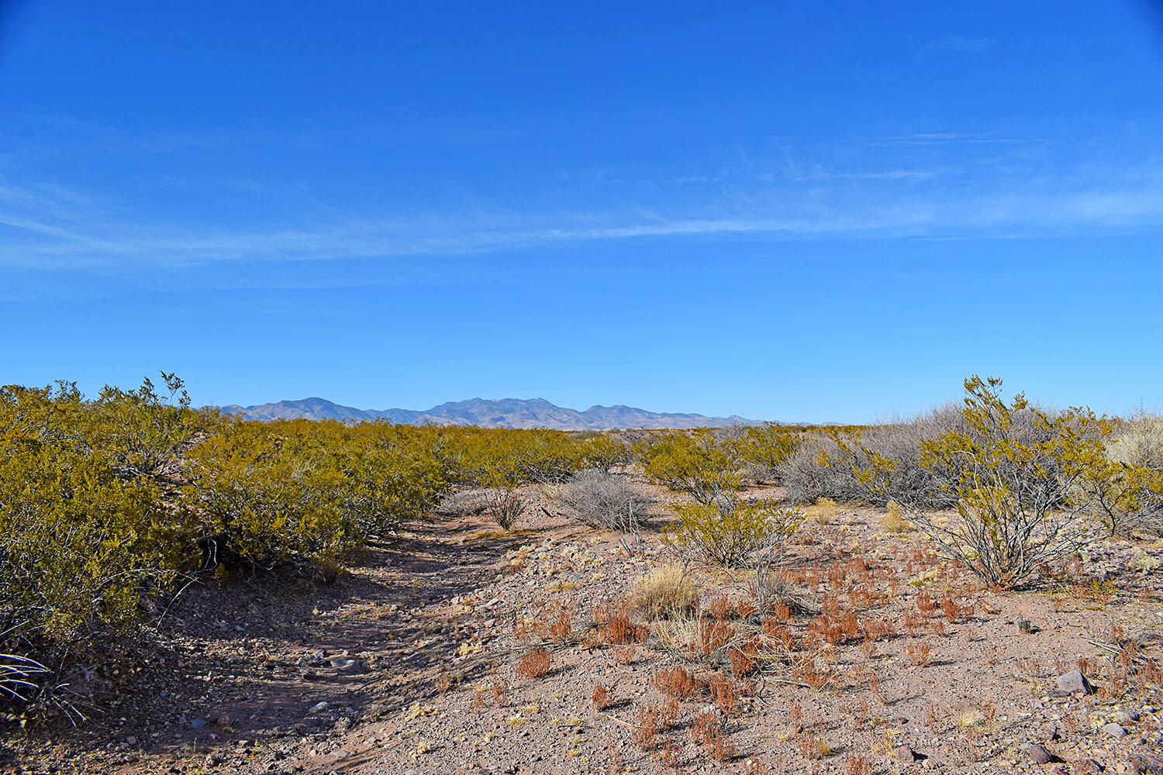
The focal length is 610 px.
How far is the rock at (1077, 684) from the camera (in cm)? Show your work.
Endpoints: (1056, 688), (1092, 688)
Physical size ≈ 26.4 cm
Apparent size = 1092 − 1056 = 36 px
Depth = focal length × physical size / apparent size = 610 × 26.4 / 36 = 447.3 cm
